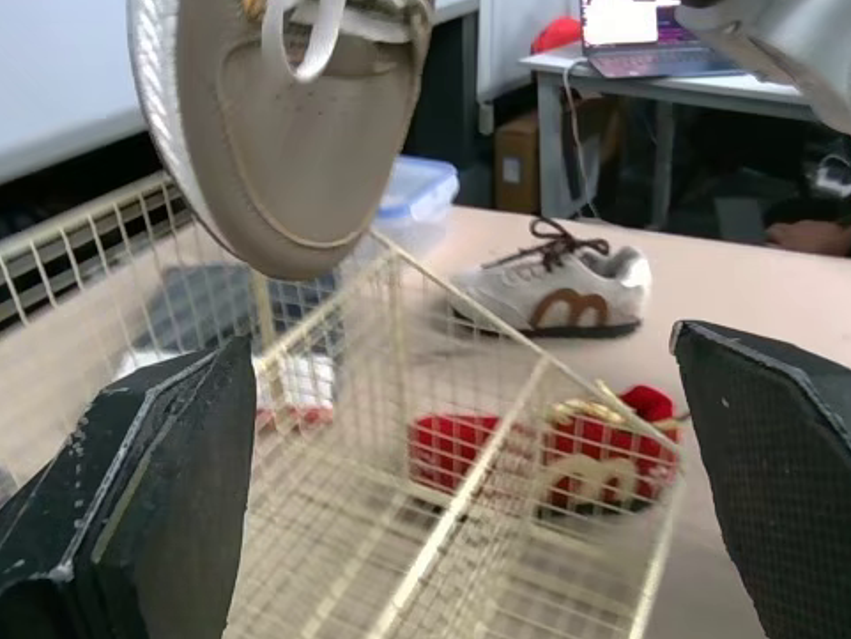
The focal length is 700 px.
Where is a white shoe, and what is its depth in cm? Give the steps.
Position in the image: (568, 285)
Opposite edges: (495, 262), (643, 314)
Span in pixels = sqrt((643 - 495)^2 + (314 - 262)^2) = 157 px
True span: about 12.2 cm
Depth = focal length * true span / span in pixels = 700 * 12.2 / 157 = 54.4 cm
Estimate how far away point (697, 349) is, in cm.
9.6
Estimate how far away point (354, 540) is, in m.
0.380
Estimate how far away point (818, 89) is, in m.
0.260
